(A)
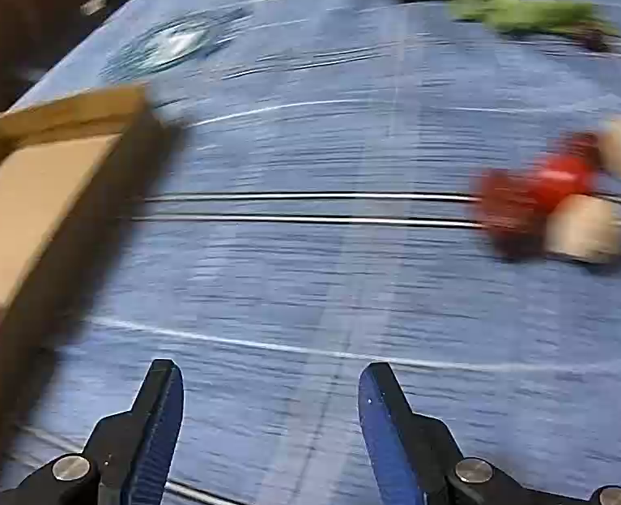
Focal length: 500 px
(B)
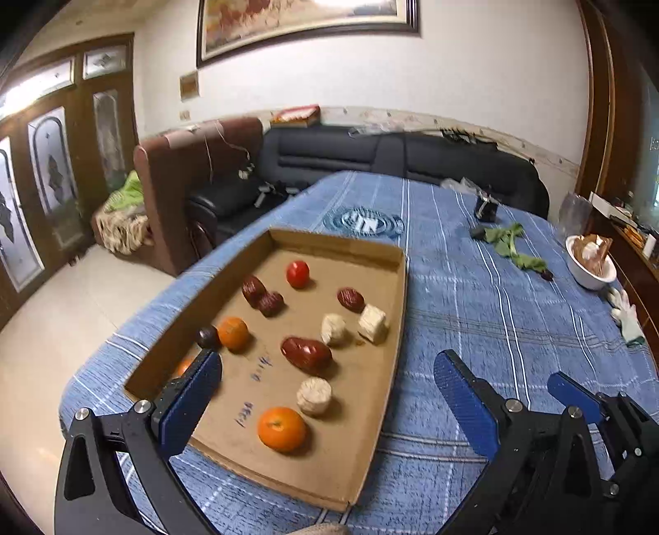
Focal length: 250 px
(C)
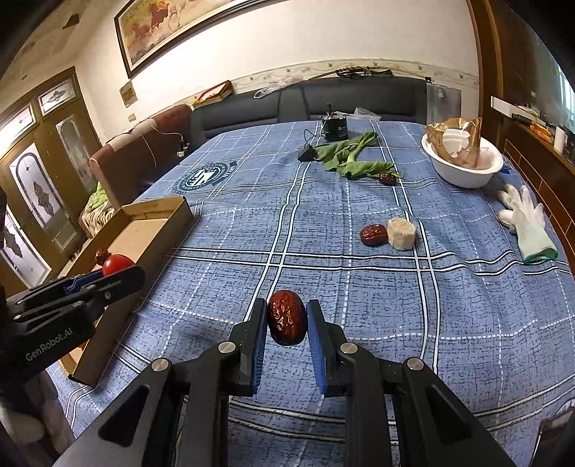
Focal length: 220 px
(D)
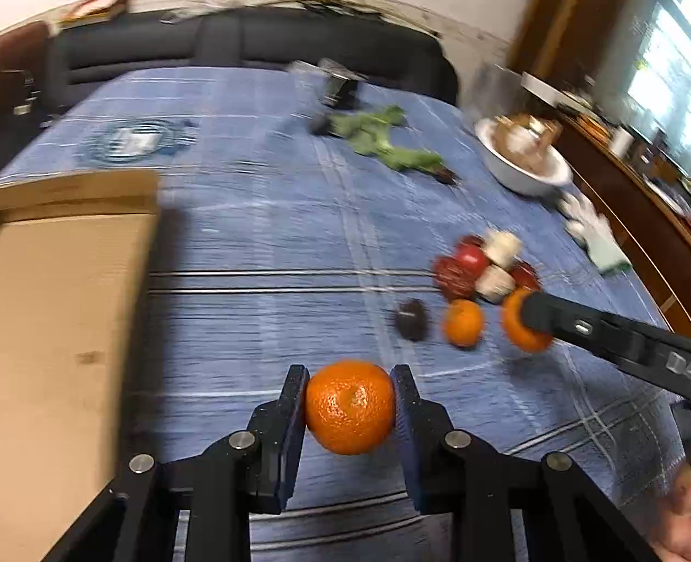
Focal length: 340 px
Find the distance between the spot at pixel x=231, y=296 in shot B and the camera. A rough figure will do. About 30cm from the camera.
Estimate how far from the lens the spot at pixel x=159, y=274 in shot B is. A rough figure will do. About 153cm.
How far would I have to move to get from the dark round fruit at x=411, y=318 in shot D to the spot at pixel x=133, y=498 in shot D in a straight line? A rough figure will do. I get 18cm.
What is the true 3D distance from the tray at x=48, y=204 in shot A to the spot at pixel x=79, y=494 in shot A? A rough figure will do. Somewhere around 29cm.
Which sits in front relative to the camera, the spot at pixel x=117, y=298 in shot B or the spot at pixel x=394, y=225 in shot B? The spot at pixel x=394, y=225 in shot B is the nearer one.
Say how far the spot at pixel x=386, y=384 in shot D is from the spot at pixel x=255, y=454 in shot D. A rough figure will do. Estimated: 5cm.
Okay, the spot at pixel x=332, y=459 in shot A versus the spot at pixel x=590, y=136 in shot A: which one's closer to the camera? The spot at pixel x=332, y=459 in shot A, I think.
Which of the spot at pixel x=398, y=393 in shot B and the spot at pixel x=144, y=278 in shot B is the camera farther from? Probably the spot at pixel x=144, y=278 in shot B.
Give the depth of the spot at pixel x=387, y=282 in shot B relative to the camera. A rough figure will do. Its depth is about 33cm.
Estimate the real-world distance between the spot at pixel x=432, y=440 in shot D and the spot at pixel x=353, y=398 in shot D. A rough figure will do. Somewhere around 3cm.
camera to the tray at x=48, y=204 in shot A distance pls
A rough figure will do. The camera is 31cm from the tray at x=48, y=204 in shot A.
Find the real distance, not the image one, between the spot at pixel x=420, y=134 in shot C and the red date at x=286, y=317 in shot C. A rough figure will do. It's about 53cm.
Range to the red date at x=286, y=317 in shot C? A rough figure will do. About 11cm.
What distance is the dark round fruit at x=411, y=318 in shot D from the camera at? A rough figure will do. Around 21cm.
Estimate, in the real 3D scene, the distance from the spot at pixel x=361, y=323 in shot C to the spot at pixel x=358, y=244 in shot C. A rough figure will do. Just about 9cm.
